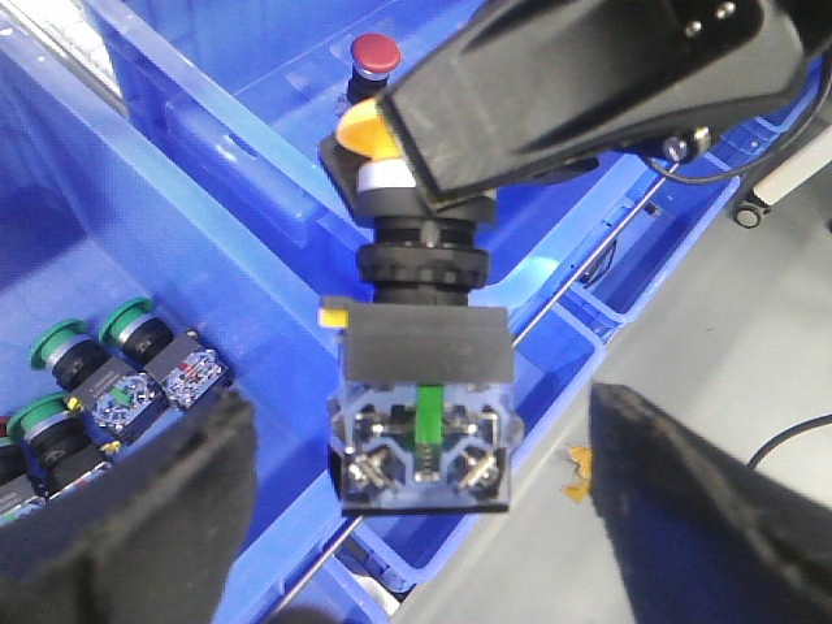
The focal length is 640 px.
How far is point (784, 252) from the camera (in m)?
1.751
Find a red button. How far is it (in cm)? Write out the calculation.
Position in the image: (377, 52)
Edge pixels: (352, 53), (401, 53)
Span in the image = 401 - 352 = 49 px
True span ≈ 3.8 cm
Depth = focal length * true span / span in the image = 640 * 3.8 / 49 = 49.6 cm
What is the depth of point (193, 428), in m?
0.095
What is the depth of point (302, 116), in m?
0.549
